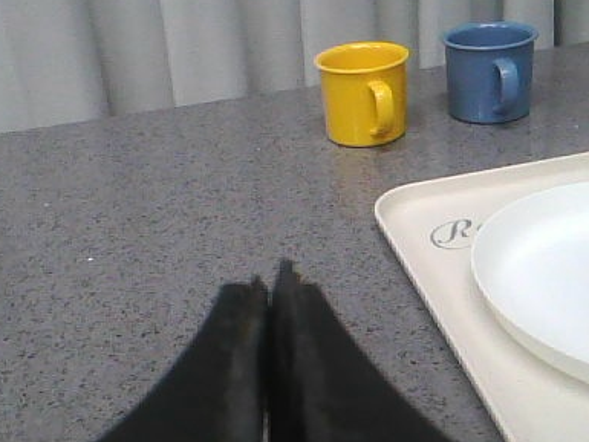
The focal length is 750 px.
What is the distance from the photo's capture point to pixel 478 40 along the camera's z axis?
651mm

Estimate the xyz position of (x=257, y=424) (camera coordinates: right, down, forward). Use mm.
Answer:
(-4, 22, 85)

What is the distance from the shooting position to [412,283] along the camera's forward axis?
0.439 meters

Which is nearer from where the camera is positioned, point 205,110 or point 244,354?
point 244,354

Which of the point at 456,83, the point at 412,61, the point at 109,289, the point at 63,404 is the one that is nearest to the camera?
the point at 63,404

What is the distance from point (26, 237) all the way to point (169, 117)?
0.795 feet

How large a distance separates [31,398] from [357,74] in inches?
13.38

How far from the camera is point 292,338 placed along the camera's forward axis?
0.320 feet

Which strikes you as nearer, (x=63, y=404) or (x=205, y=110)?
(x=63, y=404)

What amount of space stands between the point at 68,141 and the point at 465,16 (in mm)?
426

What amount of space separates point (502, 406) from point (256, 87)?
1.658 feet

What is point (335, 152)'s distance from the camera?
621 mm

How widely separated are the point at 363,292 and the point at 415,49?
431 mm

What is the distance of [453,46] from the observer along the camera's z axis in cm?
62.4

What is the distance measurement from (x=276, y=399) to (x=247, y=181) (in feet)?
1.604

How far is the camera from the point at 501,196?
0.516 meters

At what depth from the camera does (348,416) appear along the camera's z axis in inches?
3.06

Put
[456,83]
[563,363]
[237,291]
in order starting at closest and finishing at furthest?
[237,291] → [563,363] → [456,83]

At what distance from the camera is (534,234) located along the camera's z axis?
0.461 meters

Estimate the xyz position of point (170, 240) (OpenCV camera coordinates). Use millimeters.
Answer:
(-85, 14, 514)

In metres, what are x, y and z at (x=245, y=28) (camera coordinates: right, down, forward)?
(-0.050, -0.195, 0.747)

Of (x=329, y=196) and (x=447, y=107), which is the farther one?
(x=447, y=107)

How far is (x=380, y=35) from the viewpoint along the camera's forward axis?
782mm
